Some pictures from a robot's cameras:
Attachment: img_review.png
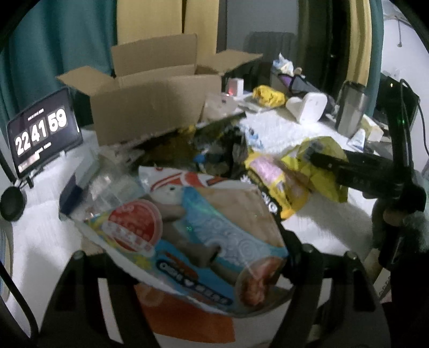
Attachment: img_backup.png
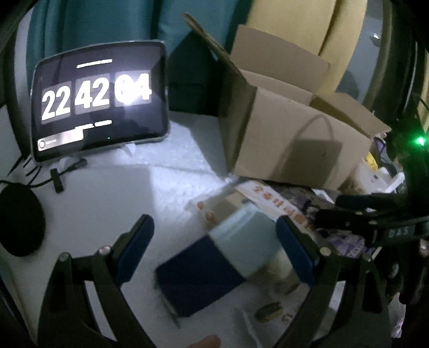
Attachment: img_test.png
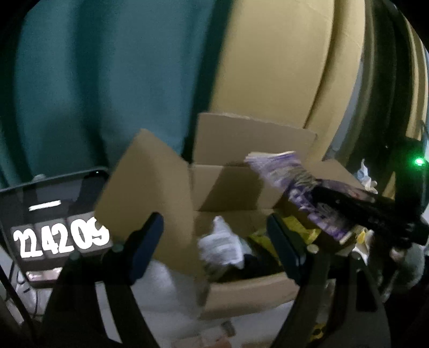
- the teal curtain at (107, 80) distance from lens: 16 cm
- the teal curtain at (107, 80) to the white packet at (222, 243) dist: 29 cm
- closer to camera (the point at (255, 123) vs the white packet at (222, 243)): the white packet at (222, 243)
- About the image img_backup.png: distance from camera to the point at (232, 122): 23 cm
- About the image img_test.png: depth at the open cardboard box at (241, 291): 13 cm
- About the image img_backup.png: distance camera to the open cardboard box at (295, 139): 18 cm
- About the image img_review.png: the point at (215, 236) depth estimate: 7 cm
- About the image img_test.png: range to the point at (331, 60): 20 cm
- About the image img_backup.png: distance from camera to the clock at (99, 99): 18 cm
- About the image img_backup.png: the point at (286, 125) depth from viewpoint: 17 cm
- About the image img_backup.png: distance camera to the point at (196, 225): 17 cm
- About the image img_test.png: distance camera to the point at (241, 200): 39 cm
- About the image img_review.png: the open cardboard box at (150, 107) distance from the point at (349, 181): 32 cm
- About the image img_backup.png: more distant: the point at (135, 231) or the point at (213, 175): the point at (213, 175)
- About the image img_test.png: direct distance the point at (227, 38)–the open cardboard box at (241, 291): 33 cm
